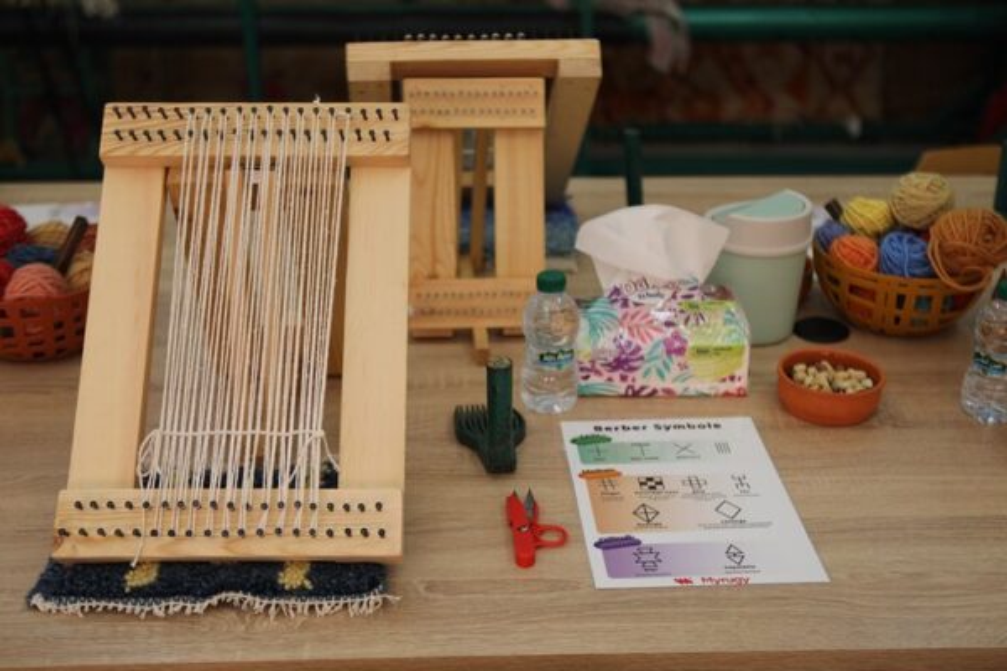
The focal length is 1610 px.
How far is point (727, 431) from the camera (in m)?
1.82
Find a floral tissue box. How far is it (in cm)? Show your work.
Position in the image: (663, 341)
Edge pixels: (578, 343), (747, 341)
Apparent size = √((747 − 578)² + (343 − 341)²) = 169 px
Real size ≈ 19.8 cm
Depth = focal length × real size / apparent size = 1610 × 19.8 / 169 = 188.6 cm
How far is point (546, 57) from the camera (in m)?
1.95
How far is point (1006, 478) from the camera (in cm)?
174.7
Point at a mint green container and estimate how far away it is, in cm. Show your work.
Position in the image: (764, 260)
Edge pixels: (764, 344), (767, 197)
Apparent size = √((767 − 764)² + (344 − 197)²) = 147 px
Real size ≈ 18.0 cm
Depth = focal length × real size / apparent size = 1610 × 18.0 / 147 = 197.1 cm
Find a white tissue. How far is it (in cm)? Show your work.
Position in the image: (652, 244)
Edge pixels: (576, 245), (725, 240)
Apparent size = √((725 − 576)² + (245 − 240)²) = 149 px
Real size ≈ 18.0 cm
Depth = focal length × real size / apparent size = 1610 × 18.0 / 149 = 194.5 cm
